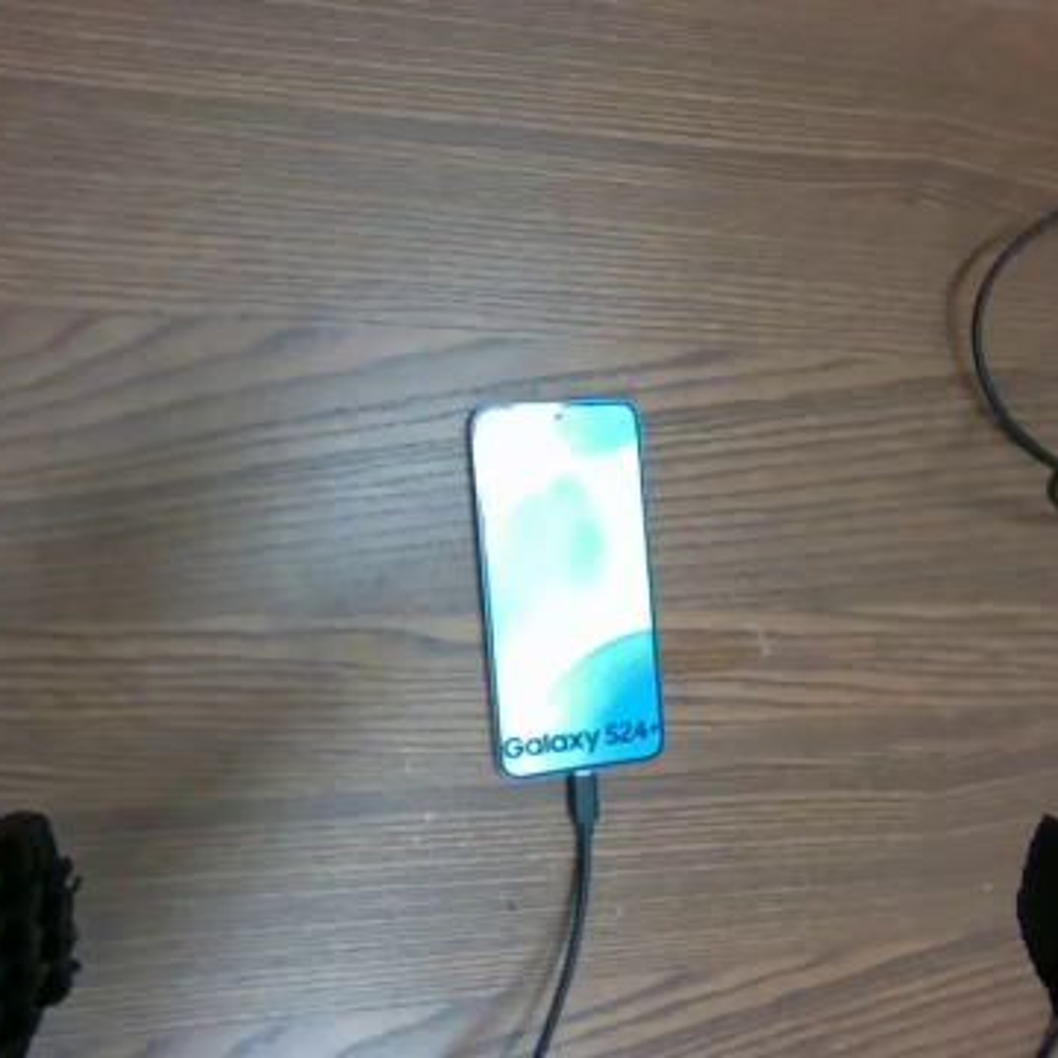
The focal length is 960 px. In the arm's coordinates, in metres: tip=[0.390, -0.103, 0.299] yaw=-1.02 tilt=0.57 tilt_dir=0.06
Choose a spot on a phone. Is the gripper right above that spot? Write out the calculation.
Phone: pixel (571, 645)
Where the gripper would land: (306, 641)
Error right in the picture ≈ 0.111 m
Error up in the picture ≈ -0.003 m
Picture right, in the arm's axes = (cos(yaw), sin(yaw)) = (cos(-1.02), sin(-1.02)) = (0.523, -0.852)
Picture up, in the arm's axes = (-sin(yaw), cos(yaw)) = (0.852, 0.523)
Move = error right · picture right + error up · picture up = 0.111 · (0.523, -0.852) + (-0.003) · (0.852, 0.523) = (0.055, -0.096) m
New position = tip + move = (0.390, -0.103) + (0.055, -0.096) = (0.445, -0.199) m
Distance to move = √(0.055² + (-0.096)²) = 0.111 m
Lined up (within 0.02 m)? 0.111 ≥ 0.02, so no
